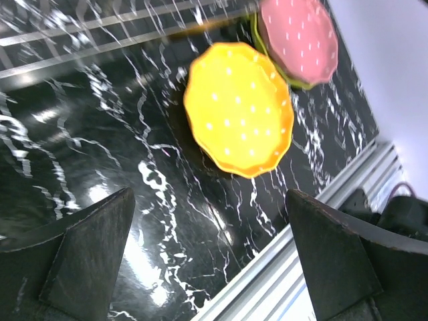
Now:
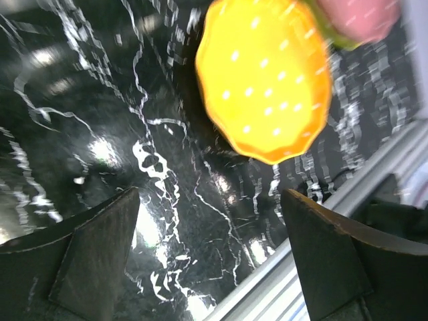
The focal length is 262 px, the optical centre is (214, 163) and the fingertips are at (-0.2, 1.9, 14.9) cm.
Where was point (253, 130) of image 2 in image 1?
[232, 151]
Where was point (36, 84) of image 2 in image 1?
[72, 121]
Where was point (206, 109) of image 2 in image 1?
[194, 136]
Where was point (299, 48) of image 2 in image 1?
[265, 87]
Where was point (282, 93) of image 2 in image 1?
[254, 122]
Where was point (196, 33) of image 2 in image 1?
[185, 81]
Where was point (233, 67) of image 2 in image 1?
[213, 105]
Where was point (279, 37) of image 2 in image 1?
[249, 80]
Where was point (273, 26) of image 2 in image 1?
[243, 72]
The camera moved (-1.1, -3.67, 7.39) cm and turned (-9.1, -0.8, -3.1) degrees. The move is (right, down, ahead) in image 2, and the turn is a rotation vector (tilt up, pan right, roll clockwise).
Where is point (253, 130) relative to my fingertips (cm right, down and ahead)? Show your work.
Same point in image 1: (232, 151)
Lens distortion: small
Without the rotation = (232, 151) rotated by (9.1, 0.8, 3.1) degrees = (238, 110)
Disparity in y = 110 - 130 = -20 px
Pixels from centre = 110 - 163 = -53 px
Depth = (focal length * move down - pixels from centre * move ahead) / disparity = (262 * (-3.67) - (-53) * 7.39) / (-20) = (-961.54 - (-391.67)) / (-20) = -569.87 / (-20) = 28.5 cm
Right of the camera = (x - centre x) * depth / focal length = (253 - 214) * 28.5 / 262 = 4.2 cm
Down from the camera = (y - centre y) * depth / focal length = (130 - 163) * 28.5 / 262 = -3.6 cm
Offset = (right, down, depth) - fingertips = (4.2, -3.6, 28.5) - (-0.2, 1.9, 14.9) = (4.4, -5.5, 13.6) cm
Between the fingers? no
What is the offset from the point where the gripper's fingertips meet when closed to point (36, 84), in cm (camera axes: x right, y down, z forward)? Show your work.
Same point in image 1: (72, 121)
Lens distortion: small
Without the rotation = (72, 121) rotated by (9.1, 0.8, 3.1) degrees = (75, 69)
Disparity in x = 75 - 36 = 39 px
Pixels from centre = 75 - 214 = -139 px
Depth = (focal length * move right - pixels from centre * move ahead) / disparity = (262 * (-1.1) - (-139) * 7.39) / 39 = (-288.2 - (-1027.21)) / 39 = 739.01 / 39 = 18.9 cm
Right of the camera ~ -13.1 cm
Down from the camera ~ -5.8 cm
Offset = (right, down, depth) - fingertips = (-13.1, -5.8, 18.9) - (-0.2, 1.9, 14.9) = (-12.9, -7.7, 4.0) cm
Between the fingers? no
